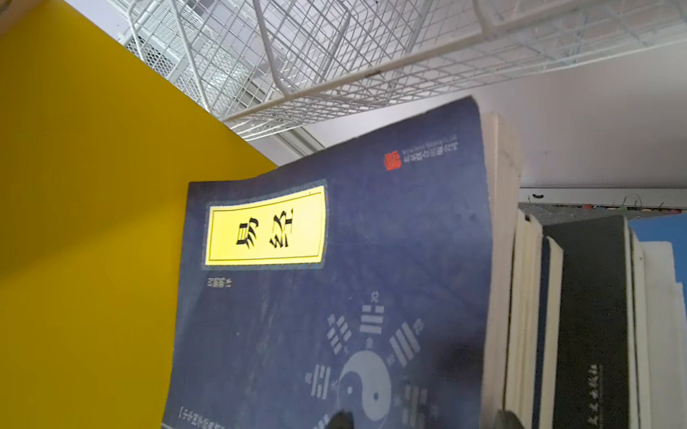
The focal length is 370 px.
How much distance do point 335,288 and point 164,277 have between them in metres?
0.137

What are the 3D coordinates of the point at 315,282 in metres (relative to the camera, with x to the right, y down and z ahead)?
(-0.008, 0.022, 0.135)

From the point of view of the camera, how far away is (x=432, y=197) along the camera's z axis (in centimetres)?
10.1

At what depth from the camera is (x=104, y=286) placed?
21.0 cm

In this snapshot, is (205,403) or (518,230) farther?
(205,403)

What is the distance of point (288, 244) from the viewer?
0.152 metres

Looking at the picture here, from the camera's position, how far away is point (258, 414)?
151 millimetres

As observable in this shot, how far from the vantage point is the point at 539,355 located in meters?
0.113

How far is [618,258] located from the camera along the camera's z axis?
0.117 m

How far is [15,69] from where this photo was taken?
0.656 ft

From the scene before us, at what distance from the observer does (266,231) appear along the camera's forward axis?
0.167m

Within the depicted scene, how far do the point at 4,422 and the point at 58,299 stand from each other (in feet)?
0.155

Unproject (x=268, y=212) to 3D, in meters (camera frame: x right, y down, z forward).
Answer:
(-0.030, 0.000, 0.167)

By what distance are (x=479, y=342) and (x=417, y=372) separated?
0.064ft

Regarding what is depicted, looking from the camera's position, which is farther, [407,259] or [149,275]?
[149,275]

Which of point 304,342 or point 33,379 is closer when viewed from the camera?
point 304,342

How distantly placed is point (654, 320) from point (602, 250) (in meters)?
0.036
